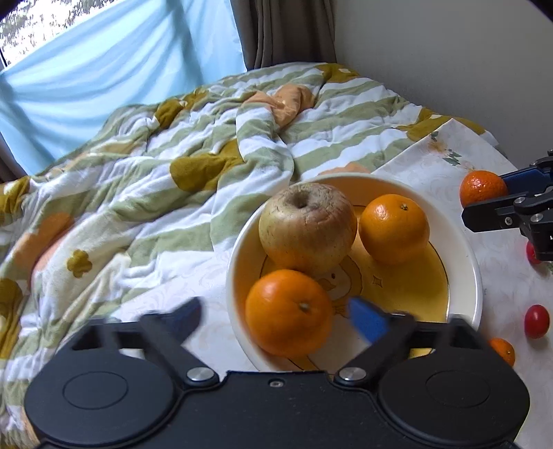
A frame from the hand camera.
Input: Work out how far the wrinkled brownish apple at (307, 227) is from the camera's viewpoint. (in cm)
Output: 16.0 cm.
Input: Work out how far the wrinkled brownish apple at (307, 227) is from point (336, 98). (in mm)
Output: Approximately 714 mm.
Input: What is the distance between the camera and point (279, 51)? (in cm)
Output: 99.7 cm, roughly.
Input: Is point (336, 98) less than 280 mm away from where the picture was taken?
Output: No.
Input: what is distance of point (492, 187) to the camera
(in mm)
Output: Point (492, 187) sits about 114 mm away.
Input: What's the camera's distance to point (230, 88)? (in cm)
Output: The camera is 80.7 cm from point (230, 88).
